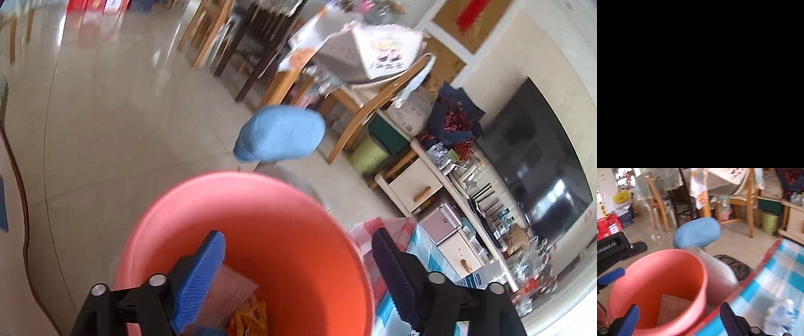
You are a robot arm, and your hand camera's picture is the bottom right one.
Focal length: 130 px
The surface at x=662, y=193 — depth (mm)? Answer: I'd estimate 1512 mm.
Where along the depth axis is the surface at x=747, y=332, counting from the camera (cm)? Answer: Roughly 6.8 cm.
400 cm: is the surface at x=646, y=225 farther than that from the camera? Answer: No.
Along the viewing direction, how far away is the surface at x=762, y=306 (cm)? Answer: 20.9 cm.
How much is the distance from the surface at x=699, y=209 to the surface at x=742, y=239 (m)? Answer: That's roughly 0.555 m.
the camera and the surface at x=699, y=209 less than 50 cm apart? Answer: No.
